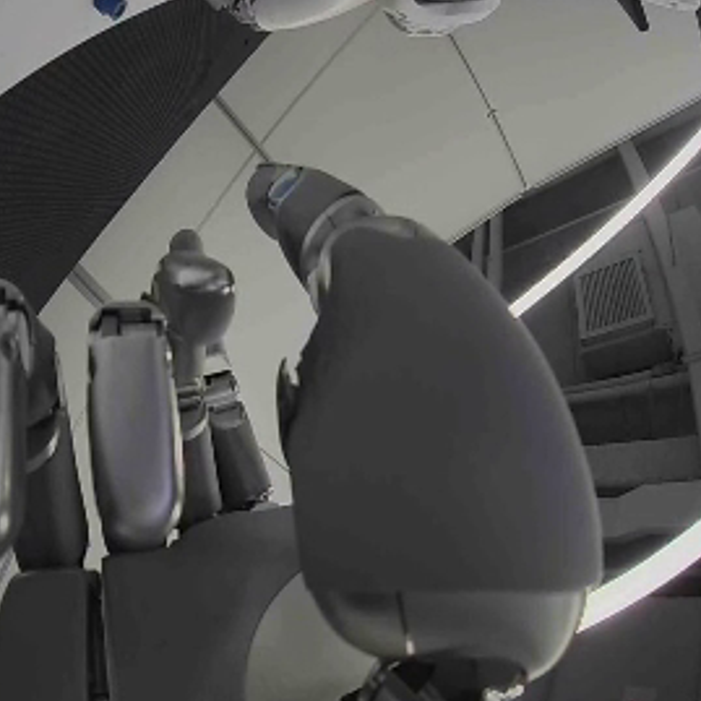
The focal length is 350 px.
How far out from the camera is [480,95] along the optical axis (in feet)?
3.330

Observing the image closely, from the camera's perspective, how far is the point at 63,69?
0.184 meters

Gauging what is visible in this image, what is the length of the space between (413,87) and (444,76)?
0.357 feet

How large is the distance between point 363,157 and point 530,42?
658mm

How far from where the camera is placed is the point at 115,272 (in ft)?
3.210

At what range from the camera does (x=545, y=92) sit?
996mm

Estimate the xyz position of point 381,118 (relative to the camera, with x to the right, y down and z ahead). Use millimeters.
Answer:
(119, -591, 1030)

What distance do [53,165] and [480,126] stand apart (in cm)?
118.3

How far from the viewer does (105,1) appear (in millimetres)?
156

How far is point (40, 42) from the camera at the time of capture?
13.4cm

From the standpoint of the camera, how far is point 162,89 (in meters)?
0.439

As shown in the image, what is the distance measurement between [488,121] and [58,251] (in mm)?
1256

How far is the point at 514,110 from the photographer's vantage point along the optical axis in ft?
3.382

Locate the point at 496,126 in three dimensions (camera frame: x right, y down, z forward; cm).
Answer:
(52.0, -58.8, 105.4)

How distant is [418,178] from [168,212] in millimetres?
834

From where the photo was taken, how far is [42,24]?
4.91 inches

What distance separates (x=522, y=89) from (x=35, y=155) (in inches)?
51.54

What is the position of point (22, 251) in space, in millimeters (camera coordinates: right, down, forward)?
(-433, -97, 320)
